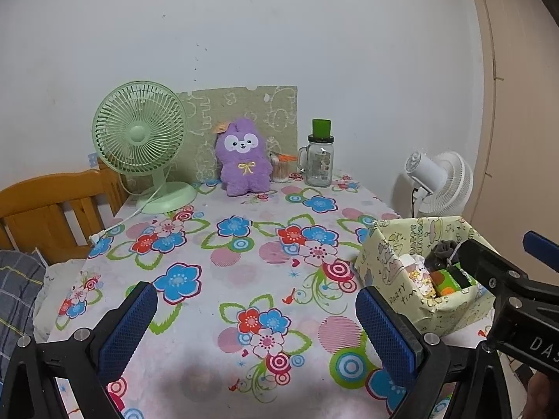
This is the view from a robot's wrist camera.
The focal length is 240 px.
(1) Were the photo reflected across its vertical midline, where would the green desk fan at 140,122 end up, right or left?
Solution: Right.
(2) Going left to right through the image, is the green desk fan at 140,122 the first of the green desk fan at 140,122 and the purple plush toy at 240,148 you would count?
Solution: Yes.
